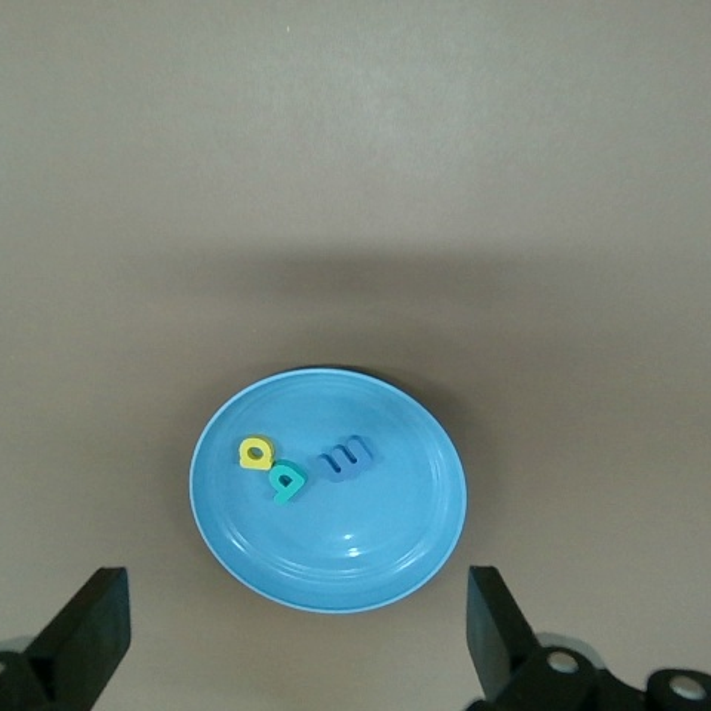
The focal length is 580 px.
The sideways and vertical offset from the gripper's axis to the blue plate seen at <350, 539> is 2 cm to the right and 10 cm down.
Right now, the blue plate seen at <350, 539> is 28 cm from the gripper tips.
